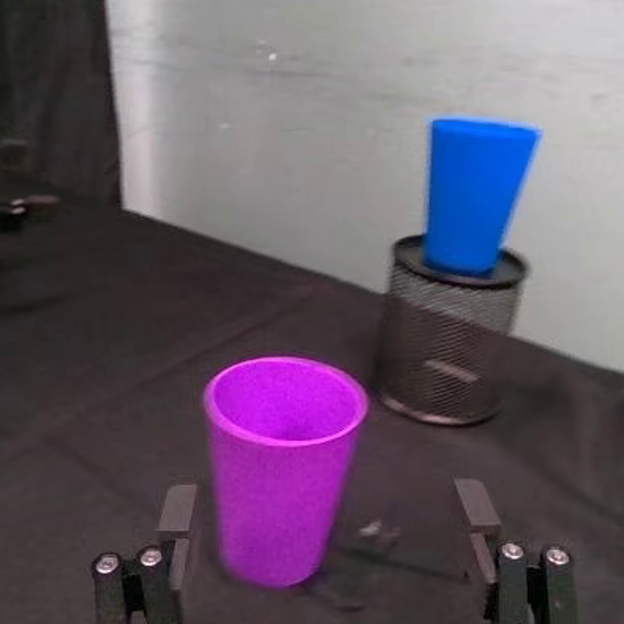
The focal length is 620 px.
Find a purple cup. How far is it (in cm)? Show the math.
Location: (286, 416)
Edge pixels: (234, 574), (298, 359)
Apparent size = √((298 - 234)² + (574 - 359)²) = 224 px
Actual size ≈ 9.4 cm
Distance from the camera = focal length × actual size / apparent size = 620 × 9.4 / 224 = 26.0 cm
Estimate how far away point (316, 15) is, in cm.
86.3
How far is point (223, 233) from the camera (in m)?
1.087
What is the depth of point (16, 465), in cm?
31.6
